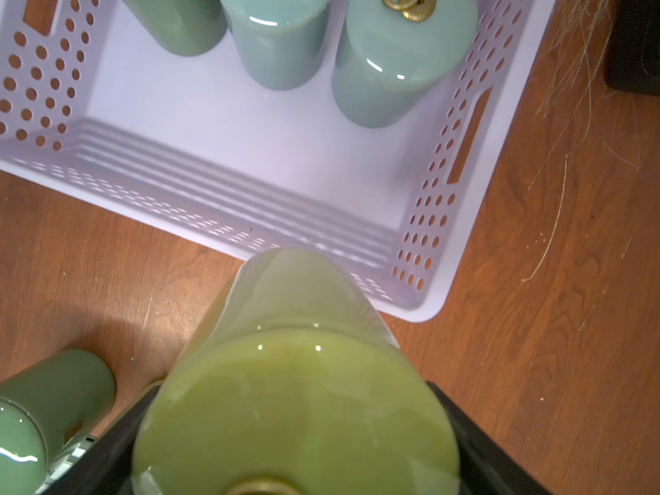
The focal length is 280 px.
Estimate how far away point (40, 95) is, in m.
0.214
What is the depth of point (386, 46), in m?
0.166
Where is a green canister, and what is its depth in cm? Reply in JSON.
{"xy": [8, 434], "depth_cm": 18.9}
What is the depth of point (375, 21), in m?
0.164
